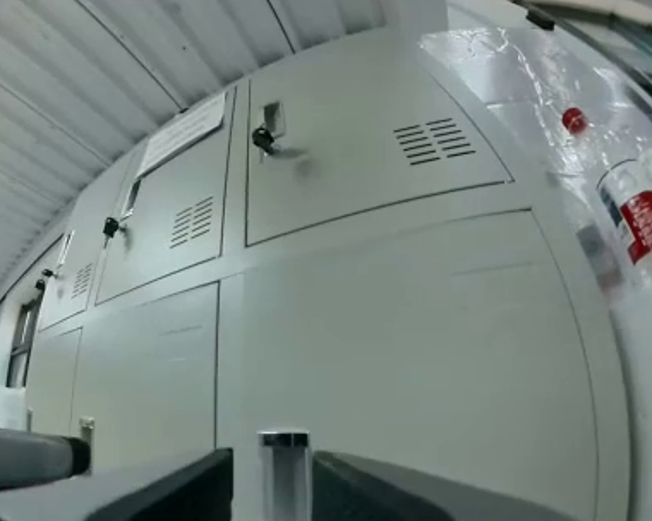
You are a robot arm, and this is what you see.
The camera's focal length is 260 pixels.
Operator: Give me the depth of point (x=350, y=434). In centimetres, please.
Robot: About 16.0 cm.
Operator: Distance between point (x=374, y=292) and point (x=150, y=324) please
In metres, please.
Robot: Close to 0.245 m.
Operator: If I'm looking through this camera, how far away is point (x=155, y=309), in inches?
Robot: Roughly 10.0 in.
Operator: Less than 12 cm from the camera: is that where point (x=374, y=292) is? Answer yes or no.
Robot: no
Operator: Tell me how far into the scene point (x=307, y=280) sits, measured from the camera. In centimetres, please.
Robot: Estimated at 22.8 cm.
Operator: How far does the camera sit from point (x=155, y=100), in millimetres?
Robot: It's about 1251 mm away.
